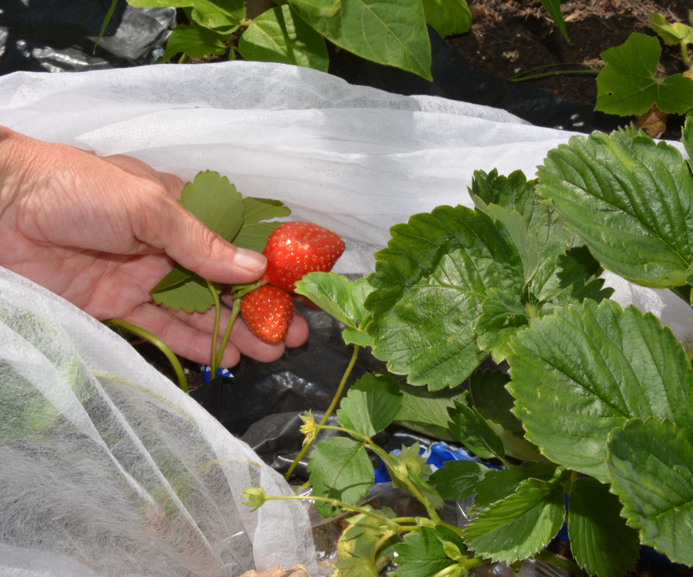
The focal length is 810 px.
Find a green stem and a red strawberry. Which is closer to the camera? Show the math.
Green stem: at (346, 507), depth ≈ 37.2 cm
Red strawberry: at (300, 253), depth ≈ 46.6 cm
Comparison: 37.2 < 46.6
Closer to the camera: green stem
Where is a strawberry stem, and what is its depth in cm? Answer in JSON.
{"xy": [328, 409], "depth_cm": 46.3}
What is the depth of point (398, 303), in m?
0.362
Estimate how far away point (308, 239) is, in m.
0.469
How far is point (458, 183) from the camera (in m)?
0.485
